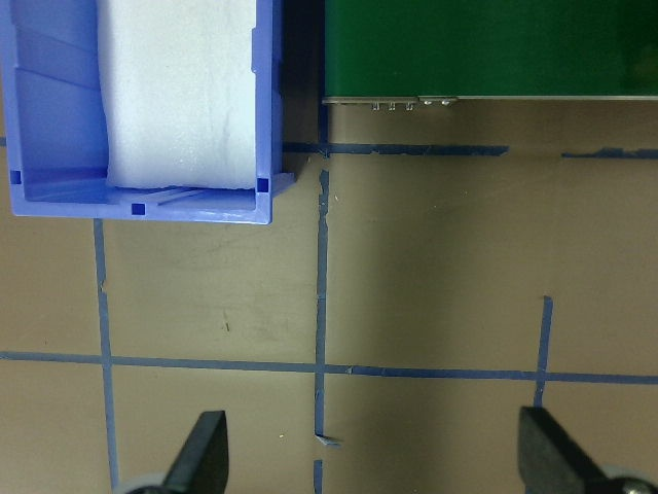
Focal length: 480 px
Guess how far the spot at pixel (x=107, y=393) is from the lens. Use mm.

545mm

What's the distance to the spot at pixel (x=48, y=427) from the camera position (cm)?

55.6cm

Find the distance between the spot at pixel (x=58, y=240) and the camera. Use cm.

51.3cm

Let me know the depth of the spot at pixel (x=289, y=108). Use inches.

18.8in

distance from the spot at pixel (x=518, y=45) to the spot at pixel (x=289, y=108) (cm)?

21.6cm

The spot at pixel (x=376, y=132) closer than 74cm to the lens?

yep

